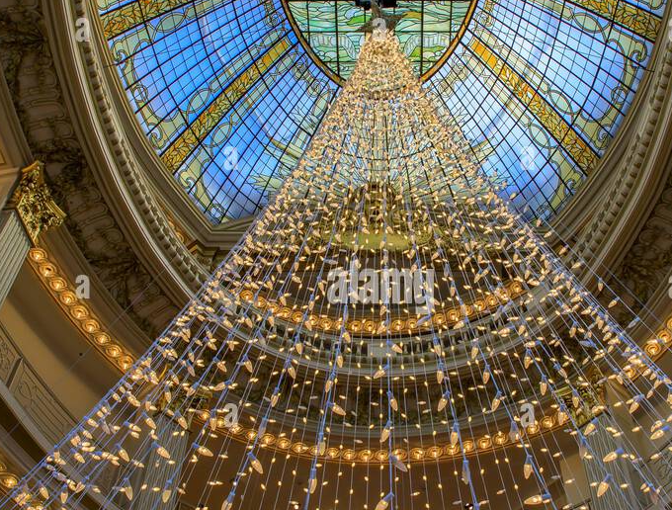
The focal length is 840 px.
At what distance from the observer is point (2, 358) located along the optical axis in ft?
45.7

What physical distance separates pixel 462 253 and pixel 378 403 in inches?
193

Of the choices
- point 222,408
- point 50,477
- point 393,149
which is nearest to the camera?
point 50,477

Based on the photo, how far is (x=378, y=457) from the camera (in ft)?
57.3

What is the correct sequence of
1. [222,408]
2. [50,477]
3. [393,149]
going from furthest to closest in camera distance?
1. [393,149]
2. [222,408]
3. [50,477]

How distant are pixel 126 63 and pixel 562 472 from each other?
12.7 m

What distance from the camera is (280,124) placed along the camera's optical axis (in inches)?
915

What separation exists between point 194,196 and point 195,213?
700 millimetres

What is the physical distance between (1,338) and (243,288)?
4.05 metres

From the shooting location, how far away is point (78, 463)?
1367cm

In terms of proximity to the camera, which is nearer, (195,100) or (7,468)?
(7,468)

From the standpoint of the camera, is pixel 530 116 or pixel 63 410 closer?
pixel 63 410

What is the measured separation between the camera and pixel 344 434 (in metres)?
18.2

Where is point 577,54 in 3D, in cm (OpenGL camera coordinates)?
(565, 464, -1994)

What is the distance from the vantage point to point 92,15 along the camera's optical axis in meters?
16.9

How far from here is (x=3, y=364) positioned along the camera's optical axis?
13.9 meters

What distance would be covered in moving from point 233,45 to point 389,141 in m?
5.31

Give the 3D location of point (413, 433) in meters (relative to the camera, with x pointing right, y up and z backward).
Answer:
(1.67, -3.83, -17.78)

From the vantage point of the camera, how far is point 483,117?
22.8 metres

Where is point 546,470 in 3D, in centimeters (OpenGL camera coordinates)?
(452, -461, -1752)

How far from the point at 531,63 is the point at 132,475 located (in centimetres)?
1373

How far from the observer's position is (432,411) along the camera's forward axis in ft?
60.4

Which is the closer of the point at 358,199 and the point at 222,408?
the point at 222,408
